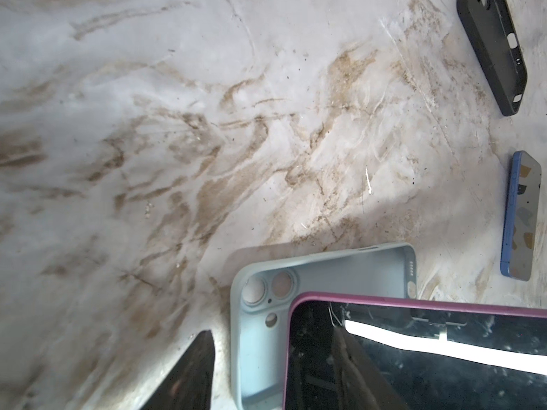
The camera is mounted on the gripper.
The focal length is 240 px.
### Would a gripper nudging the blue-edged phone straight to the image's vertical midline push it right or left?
Left

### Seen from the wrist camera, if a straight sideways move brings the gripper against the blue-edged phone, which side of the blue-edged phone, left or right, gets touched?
Left

